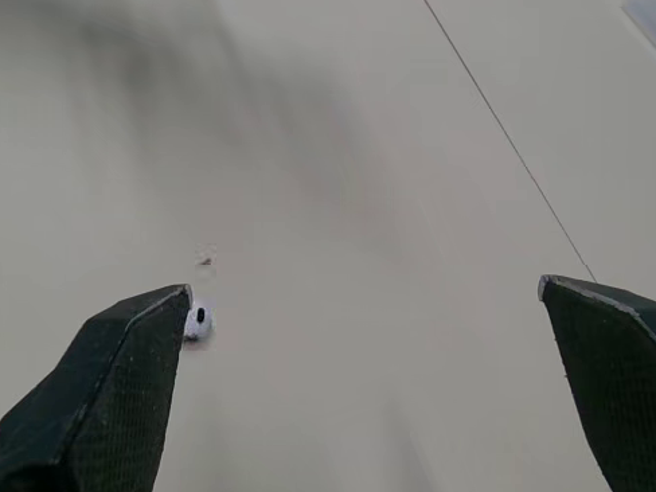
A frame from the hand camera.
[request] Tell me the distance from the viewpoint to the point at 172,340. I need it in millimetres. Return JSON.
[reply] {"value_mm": 93}
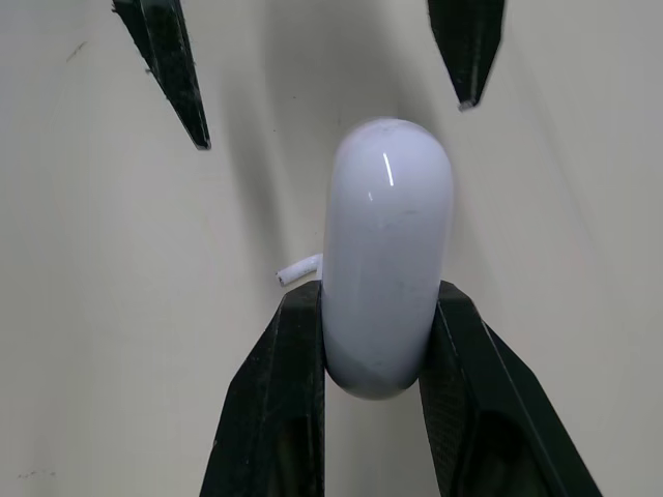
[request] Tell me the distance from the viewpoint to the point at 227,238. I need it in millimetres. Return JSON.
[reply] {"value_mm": 179}
